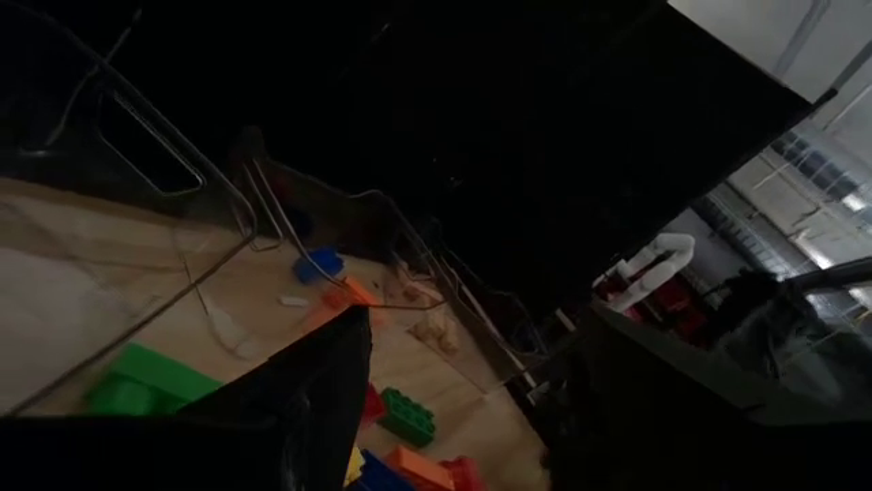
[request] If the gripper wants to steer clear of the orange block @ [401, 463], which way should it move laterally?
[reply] Right.
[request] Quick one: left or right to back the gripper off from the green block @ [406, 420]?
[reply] Right.
